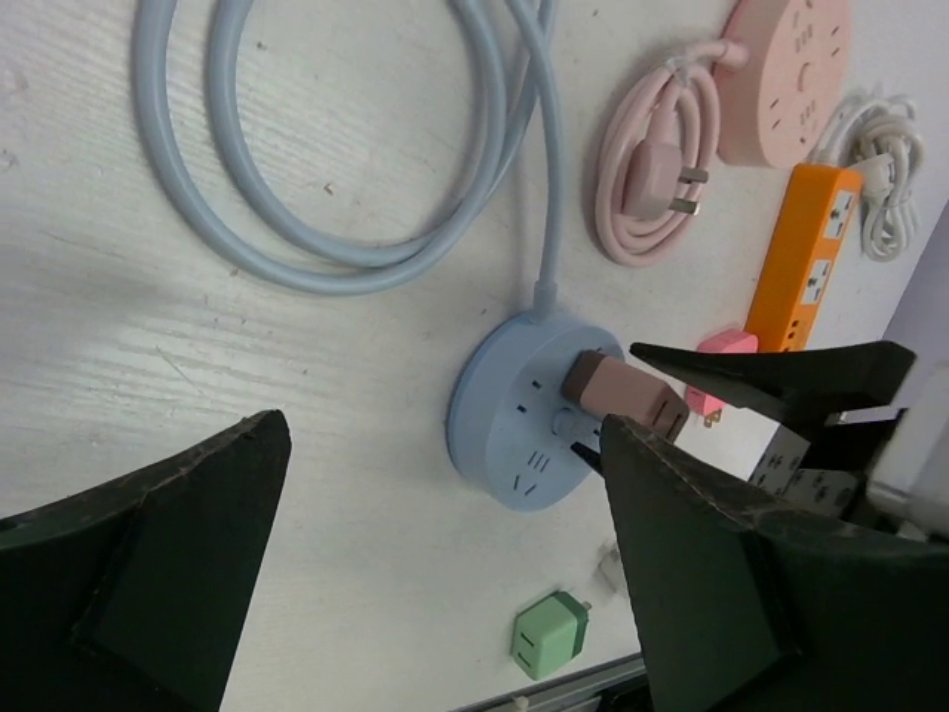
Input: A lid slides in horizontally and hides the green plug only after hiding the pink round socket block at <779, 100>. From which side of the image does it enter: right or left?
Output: Right
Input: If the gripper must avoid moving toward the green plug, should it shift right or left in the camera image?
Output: Left
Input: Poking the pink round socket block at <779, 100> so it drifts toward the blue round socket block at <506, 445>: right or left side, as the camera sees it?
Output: Right
